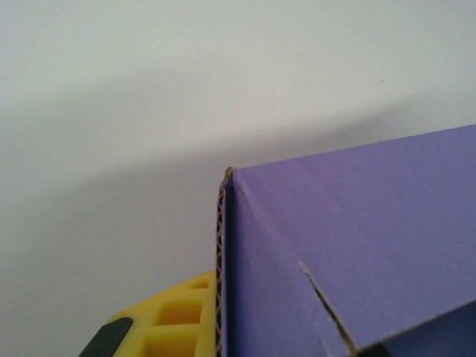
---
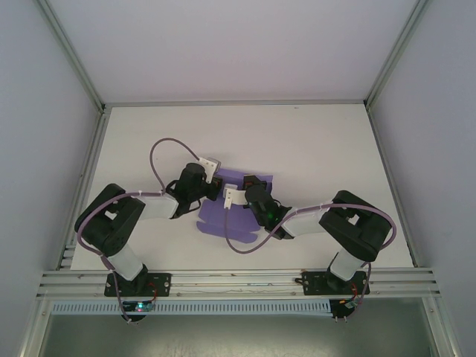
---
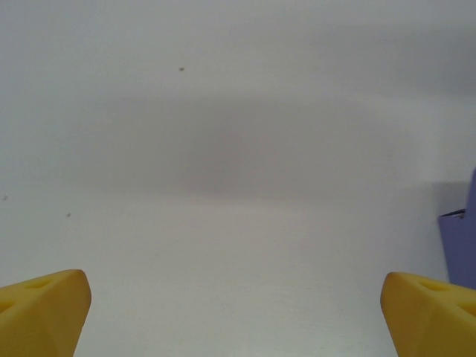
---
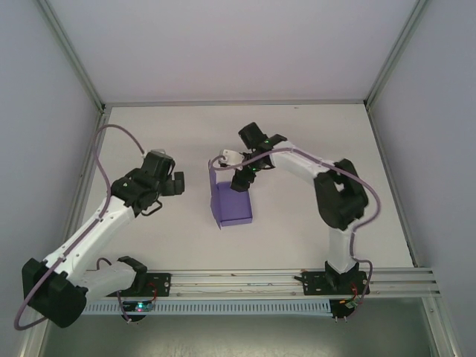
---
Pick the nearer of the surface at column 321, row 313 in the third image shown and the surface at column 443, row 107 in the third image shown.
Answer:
surface at column 321, row 313 in the third image shown
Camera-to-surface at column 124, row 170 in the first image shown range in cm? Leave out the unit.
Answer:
16
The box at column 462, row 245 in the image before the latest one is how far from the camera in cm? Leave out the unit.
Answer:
21
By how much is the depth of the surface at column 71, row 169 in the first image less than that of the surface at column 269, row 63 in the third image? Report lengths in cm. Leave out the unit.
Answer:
14
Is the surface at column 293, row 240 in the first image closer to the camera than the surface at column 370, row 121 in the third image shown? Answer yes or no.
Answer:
yes
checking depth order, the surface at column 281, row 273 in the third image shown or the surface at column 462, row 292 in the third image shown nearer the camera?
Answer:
surface at column 462, row 292 in the third image shown
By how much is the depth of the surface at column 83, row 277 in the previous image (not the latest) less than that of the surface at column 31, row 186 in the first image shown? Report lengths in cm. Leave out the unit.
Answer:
5
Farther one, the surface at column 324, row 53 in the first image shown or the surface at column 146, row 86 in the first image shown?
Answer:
surface at column 324, row 53 in the first image shown
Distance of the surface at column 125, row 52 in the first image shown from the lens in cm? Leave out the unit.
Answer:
20
